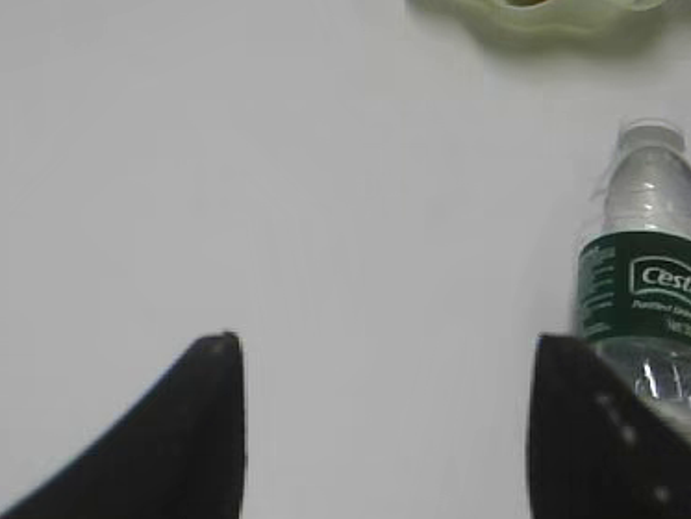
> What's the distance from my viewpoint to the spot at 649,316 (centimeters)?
~34.8 centimeters
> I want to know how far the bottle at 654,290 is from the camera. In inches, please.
~13.9 inches
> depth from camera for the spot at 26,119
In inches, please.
~19.2 inches
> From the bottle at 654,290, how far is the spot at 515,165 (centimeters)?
~13.8 centimeters
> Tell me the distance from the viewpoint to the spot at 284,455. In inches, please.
~14.9 inches
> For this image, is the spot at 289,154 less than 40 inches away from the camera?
yes
